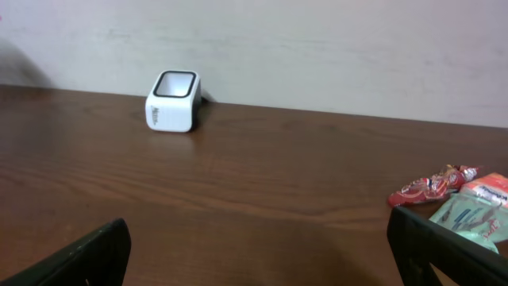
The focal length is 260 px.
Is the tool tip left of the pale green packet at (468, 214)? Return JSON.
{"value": true}
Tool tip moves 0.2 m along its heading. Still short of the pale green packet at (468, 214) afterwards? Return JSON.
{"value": false}
